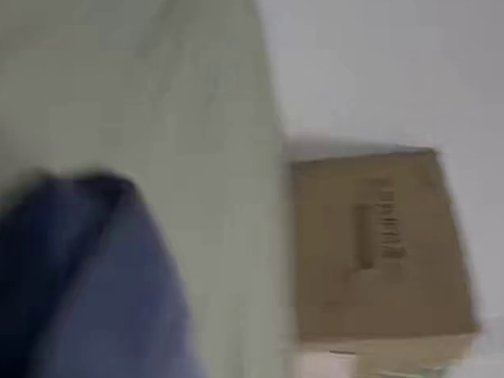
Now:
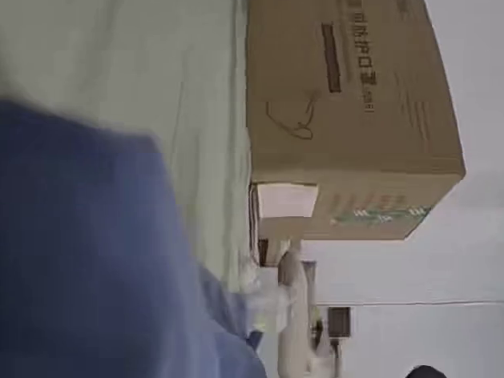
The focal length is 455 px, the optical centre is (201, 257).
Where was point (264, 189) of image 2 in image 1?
[305, 356]
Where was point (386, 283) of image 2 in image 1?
out of view
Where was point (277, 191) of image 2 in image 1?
[317, 358]
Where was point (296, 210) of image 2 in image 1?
[334, 374]
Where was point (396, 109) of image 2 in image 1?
[419, 280]
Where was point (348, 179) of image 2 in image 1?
[381, 347]
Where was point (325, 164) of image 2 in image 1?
[359, 335]
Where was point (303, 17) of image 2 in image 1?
[339, 199]
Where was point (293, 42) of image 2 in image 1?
[329, 223]
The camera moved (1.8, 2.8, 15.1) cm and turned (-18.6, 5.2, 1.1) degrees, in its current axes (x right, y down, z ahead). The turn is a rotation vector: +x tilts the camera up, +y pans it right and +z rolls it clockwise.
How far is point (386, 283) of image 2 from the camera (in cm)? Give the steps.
In image 1: out of view, so can't triangulate
Estimated depth ≈ 323.9 cm
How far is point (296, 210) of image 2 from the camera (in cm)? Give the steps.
In image 1: (334, 374)
Lens distortion: too large to triangulate
Estimated depth ≈ 115.4 cm
